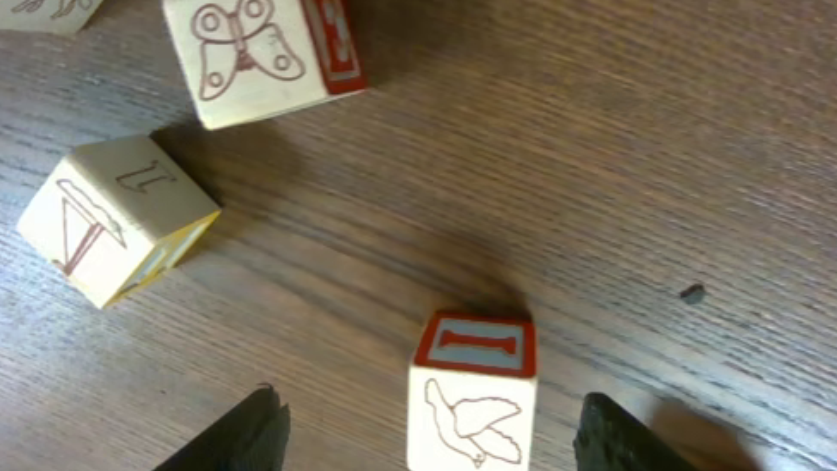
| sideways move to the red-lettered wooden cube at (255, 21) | 36 mm left |
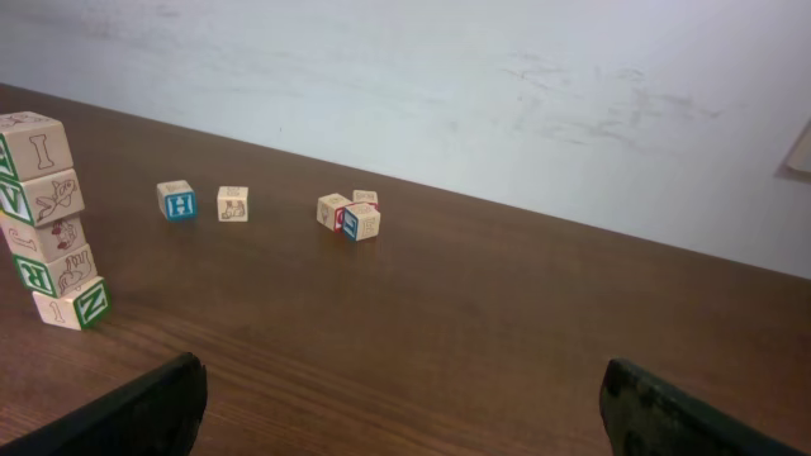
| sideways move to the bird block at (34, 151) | 215 mm left |
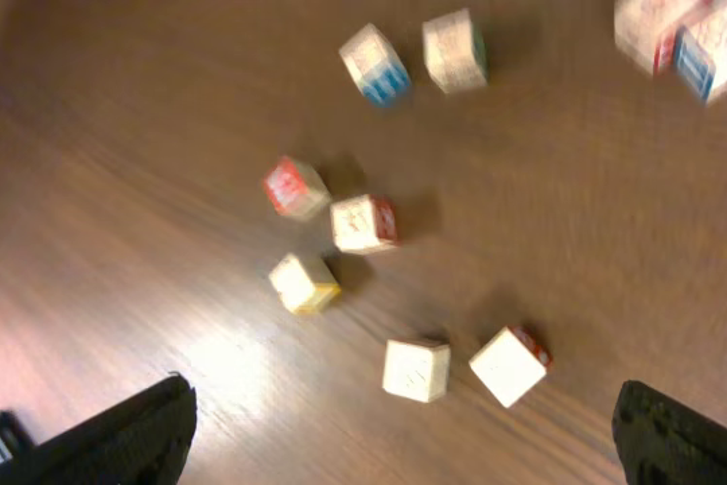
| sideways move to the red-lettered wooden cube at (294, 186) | 79 mm left |
